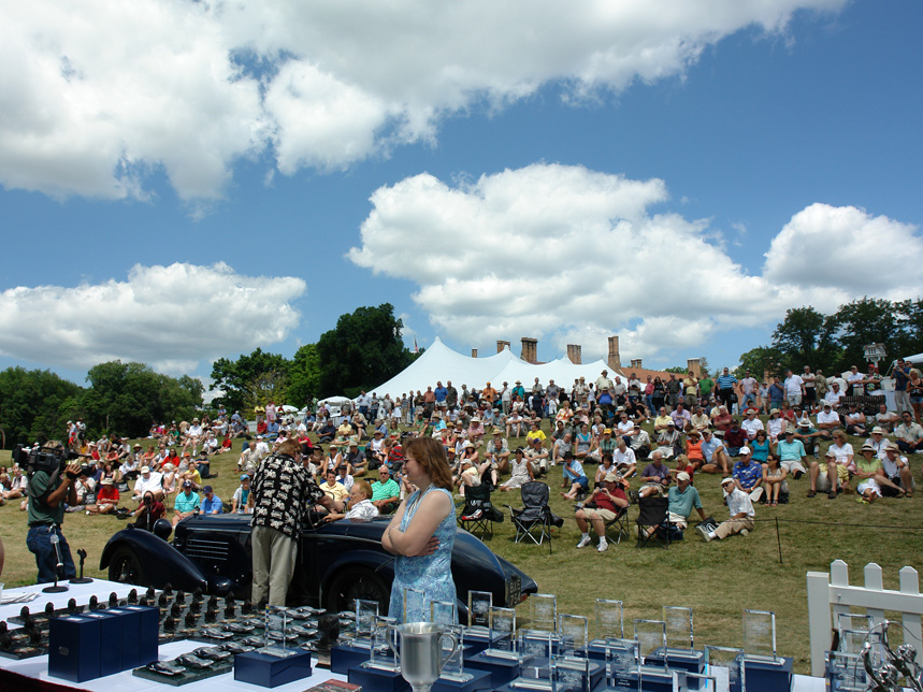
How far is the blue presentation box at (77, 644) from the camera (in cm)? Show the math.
Endpoints: (74, 614), (74, 682)
Actual size ≈ 28.5 cm
Size in the image = 682 - 614 = 68 px
Focal length ≈ 640 px
Depth = focal length · actual size / size in the image = 640 · 28.5 / 68 = 268.2 cm
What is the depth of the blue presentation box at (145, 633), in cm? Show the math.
Endpoints: (135, 605), (135, 667)
Actual size ≈ 27.9 cm
Size in the image = 667 - 605 = 62 px
Depth = focal length · actual size / size in the image = 640 · 27.9 / 62 = 288.0 cm
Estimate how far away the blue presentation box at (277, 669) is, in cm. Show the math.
Endpoints: (233, 669), (312, 668)
Actual size ≈ 32.2 cm
Size in the image = √((312 - 233)² + (669 - 668)²) = 79 px
Depth = focal length · actual size / size in the image = 640 · 32.2 / 79 = 260.9 cm
